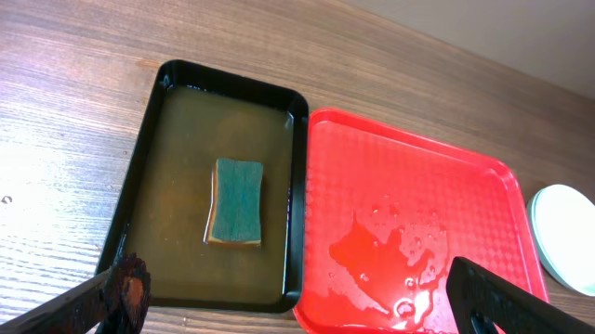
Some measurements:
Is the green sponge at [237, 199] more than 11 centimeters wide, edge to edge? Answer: No.
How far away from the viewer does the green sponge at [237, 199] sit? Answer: I'd say 0.324 meters.
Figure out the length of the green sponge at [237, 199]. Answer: Looks like 0.093 meters.
